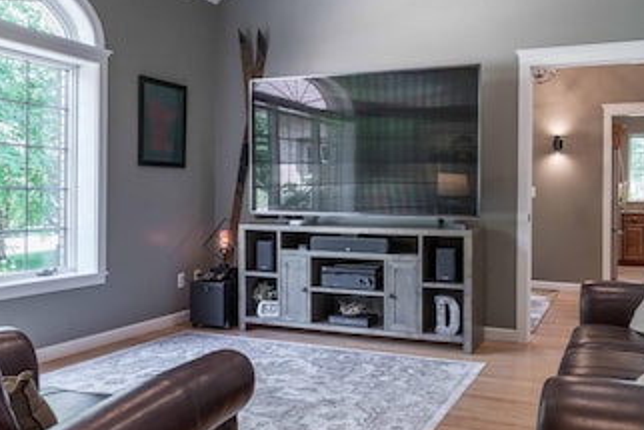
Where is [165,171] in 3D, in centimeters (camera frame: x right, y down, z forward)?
(-123, -36, 488)

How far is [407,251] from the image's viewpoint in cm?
444

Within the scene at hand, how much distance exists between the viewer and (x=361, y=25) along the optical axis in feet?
15.5

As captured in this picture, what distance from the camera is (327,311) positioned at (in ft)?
15.3

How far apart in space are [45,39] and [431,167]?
2.65 m

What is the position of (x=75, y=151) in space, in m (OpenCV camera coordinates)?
(-1.70, -0.46, 4.33)

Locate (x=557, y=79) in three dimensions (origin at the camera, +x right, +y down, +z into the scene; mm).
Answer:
(2741, -1581, 6544)

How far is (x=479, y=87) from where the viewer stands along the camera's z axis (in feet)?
13.2

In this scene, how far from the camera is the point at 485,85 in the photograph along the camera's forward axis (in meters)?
4.32

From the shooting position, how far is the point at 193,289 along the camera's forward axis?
16.1 ft

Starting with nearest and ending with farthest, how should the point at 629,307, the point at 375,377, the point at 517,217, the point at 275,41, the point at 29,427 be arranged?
1. the point at 29,427
2. the point at 629,307
3. the point at 375,377
4. the point at 517,217
5. the point at 275,41

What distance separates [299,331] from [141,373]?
137cm

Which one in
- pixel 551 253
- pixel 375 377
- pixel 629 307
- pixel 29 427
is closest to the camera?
pixel 29 427

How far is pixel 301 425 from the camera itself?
2.79 m

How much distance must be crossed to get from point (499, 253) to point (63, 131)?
3217 millimetres

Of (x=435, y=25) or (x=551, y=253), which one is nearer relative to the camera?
(x=435, y=25)

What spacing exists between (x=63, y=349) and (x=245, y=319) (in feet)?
4.24

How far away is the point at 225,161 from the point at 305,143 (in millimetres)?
1025

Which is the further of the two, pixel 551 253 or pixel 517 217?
pixel 551 253

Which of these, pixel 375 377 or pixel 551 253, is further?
pixel 551 253

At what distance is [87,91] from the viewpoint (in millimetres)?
4276

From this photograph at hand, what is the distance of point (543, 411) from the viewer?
124 centimetres

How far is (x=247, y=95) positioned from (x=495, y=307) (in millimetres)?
2728
